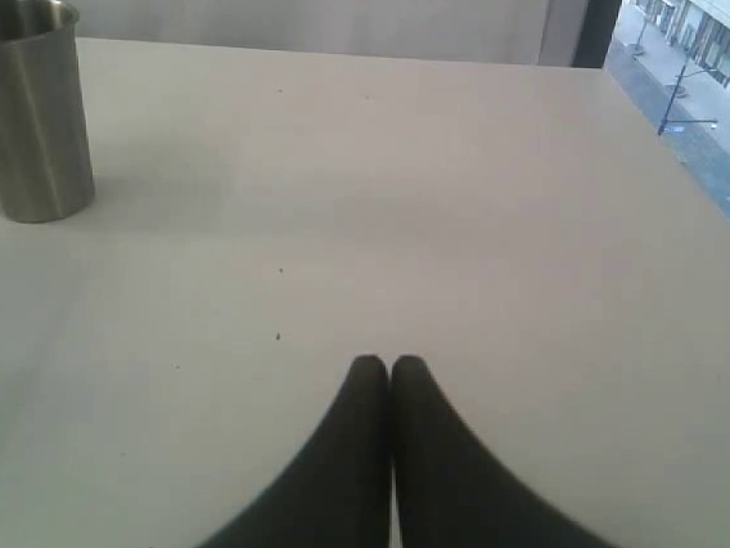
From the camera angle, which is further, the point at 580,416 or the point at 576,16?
the point at 576,16

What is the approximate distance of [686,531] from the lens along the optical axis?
282 mm

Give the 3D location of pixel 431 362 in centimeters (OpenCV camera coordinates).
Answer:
(3.7, 4.9, 35.1)

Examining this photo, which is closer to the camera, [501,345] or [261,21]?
[501,345]

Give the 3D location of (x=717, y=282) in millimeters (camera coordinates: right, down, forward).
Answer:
(239, 6, 431)

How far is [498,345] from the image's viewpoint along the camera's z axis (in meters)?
0.366

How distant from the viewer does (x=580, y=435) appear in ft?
1.047

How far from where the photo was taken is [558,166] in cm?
55.0

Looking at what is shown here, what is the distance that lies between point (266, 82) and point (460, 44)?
28.6 centimetres

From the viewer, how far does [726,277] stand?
0.437m

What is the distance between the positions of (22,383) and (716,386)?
364 mm

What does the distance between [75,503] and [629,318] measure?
12.48 inches

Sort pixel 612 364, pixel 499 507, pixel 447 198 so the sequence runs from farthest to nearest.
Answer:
pixel 447 198 → pixel 612 364 → pixel 499 507

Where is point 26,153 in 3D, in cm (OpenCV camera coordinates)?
(-20.8, -7.4, 39.3)

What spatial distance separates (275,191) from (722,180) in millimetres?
2024

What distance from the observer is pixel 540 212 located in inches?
19.16

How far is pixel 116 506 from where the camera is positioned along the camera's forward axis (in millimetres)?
273

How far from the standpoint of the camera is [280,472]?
290 mm

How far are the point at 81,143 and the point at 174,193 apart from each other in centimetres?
7.1

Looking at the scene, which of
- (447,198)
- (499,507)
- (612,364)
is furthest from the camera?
(447,198)

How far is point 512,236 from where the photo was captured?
0.458 m

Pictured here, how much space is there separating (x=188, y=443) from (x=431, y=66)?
0.558 m

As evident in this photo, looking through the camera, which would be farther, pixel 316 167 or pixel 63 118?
pixel 316 167
